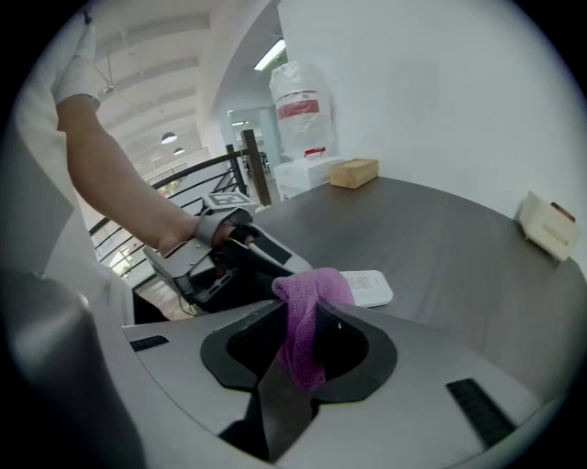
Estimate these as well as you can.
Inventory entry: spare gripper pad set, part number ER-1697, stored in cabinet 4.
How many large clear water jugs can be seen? Just one.
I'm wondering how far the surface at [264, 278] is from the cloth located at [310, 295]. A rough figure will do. It comes to 10cm.
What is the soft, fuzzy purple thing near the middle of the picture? It is a purple cloth that looks like a small towel.
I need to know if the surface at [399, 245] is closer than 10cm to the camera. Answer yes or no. No
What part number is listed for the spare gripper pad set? The part number listed is ER-1697.
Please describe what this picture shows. A wide-angle view shows a purple cloth at a black gripper, with a dark table behind it holding a few objects and a person's arm reaching in from the left with a handheld device.
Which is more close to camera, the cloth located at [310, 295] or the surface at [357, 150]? It's the cloth located at [310, 295].
